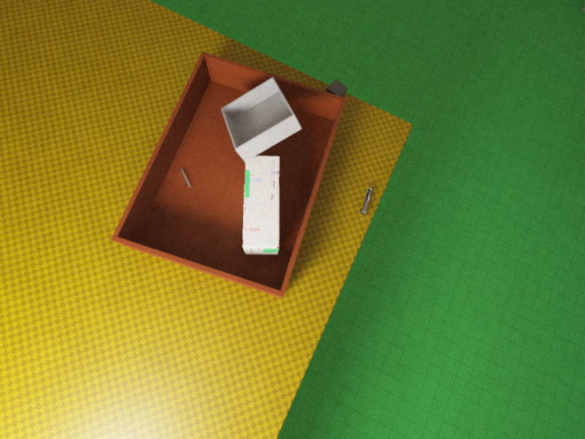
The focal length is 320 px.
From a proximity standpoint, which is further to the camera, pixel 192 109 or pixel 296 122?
pixel 192 109

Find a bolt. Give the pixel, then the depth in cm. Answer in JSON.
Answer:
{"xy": [365, 203], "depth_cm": 65.1}

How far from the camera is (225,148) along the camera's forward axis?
0.67 meters

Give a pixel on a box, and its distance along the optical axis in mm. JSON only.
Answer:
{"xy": [261, 205], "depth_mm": 553}

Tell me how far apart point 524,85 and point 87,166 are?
1.92m

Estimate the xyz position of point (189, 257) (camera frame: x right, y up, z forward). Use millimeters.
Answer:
(-194, -71, 605)

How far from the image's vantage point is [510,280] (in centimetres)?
134.4

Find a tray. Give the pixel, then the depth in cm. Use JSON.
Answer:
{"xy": [259, 118], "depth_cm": 60.4}

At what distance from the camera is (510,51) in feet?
5.45

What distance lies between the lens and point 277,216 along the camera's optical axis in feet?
1.80

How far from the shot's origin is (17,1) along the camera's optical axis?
72.4cm

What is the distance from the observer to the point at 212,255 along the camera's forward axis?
0.61m

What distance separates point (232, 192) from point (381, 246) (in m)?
0.86

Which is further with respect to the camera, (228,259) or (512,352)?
(512,352)

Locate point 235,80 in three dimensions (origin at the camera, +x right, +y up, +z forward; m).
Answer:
(-0.121, 0.293, 0.683)

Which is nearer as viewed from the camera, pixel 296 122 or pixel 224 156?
pixel 296 122

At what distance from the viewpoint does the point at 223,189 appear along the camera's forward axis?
645 mm

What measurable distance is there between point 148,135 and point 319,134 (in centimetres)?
35.7

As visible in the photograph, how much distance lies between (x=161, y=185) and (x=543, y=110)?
71.81 inches

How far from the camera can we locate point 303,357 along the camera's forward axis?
0.58 metres
